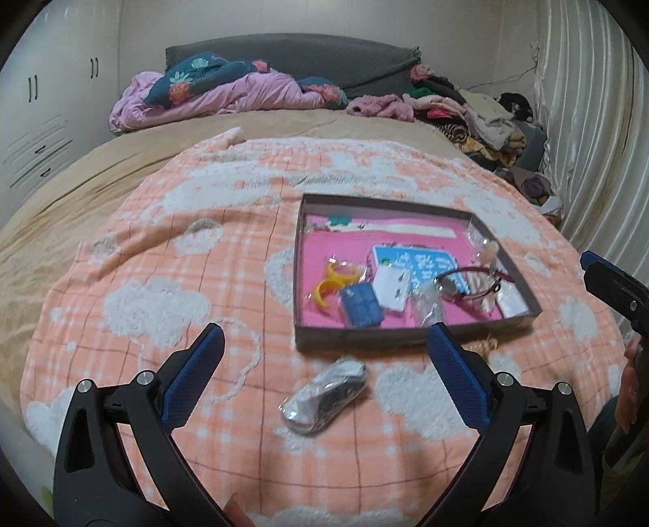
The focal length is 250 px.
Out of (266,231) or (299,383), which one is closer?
(299,383)

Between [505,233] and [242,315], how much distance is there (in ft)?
1.662

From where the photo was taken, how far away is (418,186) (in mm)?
535

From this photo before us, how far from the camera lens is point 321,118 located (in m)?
1.073

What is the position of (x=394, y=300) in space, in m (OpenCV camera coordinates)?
(0.075, 0.044, 0.256)

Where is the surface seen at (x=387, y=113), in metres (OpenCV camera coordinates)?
(0.384, -0.869, 1.287)

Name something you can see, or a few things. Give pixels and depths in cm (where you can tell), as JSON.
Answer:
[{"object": "pink floor", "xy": [397, 320], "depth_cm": 24.8}, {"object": "curtain", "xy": [588, 142]}]

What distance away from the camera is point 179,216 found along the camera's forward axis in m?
0.316

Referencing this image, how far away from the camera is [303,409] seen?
16.4 cm

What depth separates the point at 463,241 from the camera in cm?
37.5

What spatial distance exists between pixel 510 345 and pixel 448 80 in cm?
216.1

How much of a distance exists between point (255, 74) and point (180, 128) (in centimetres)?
56.7

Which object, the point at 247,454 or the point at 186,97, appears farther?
the point at 186,97

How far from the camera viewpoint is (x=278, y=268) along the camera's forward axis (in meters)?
0.292

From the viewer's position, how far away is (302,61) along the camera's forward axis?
149.6 centimetres

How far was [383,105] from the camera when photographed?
131.6 cm

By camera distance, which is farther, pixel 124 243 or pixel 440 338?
pixel 124 243

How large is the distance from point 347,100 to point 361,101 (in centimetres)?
10.1
